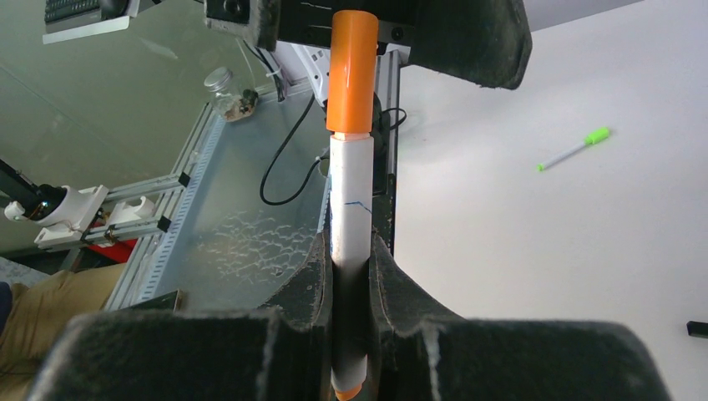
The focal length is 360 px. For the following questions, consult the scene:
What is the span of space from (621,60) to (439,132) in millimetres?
304

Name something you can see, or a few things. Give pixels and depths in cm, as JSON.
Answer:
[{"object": "orange pen", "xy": [350, 192], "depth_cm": 9.9}, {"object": "orange cap", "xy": [351, 72], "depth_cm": 8.9}]

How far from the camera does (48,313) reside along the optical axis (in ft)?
2.749

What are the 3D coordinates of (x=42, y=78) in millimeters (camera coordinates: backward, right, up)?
(-1317, -1161, 450)

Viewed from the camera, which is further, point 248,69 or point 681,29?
point 248,69

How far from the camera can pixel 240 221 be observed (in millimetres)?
693

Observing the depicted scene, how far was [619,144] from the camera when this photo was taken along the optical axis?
48.9 cm

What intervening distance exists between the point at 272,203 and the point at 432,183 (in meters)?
0.305

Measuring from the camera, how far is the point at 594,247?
428 millimetres

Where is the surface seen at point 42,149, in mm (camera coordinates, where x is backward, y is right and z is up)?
(-1541, -1360, 223)

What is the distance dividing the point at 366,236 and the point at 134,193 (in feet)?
3.123

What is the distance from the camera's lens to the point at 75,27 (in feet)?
2.351

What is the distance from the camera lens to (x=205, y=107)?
40.83 inches

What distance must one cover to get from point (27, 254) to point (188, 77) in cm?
131.5

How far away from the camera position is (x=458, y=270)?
47.7 centimetres

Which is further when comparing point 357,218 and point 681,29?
point 681,29

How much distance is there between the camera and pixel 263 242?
0.638 m

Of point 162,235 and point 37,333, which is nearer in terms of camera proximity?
point 162,235
